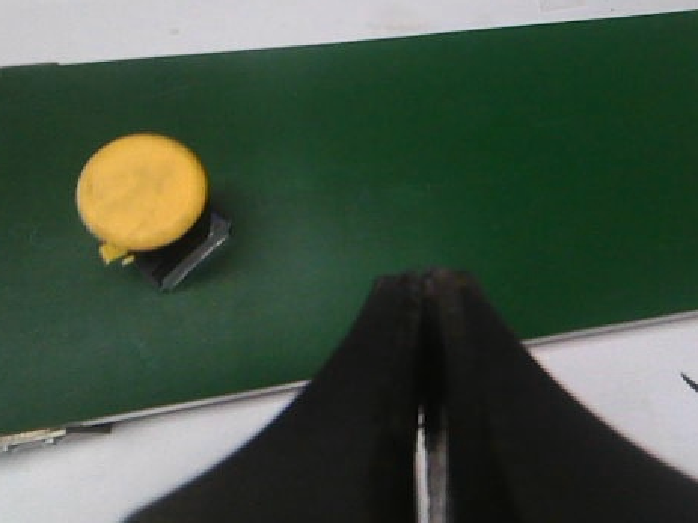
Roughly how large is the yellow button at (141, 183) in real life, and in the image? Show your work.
True size ≈ 3.8 cm
Edges: (141, 134), (141, 249)
Size in the image = 249 - 134 = 115 px
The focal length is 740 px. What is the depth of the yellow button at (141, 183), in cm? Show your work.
Distance from the camera = focal length · true size / size in the image = 740 · 3.8 / 115 = 24.5 cm
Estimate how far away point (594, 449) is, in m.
0.07
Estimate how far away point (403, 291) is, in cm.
11.3
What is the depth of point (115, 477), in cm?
32.7
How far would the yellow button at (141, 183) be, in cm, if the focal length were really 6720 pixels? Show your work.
Distance from the camera = focal length · true size / size in the image = 6720 · 3.8 / 115 = 222.1 cm
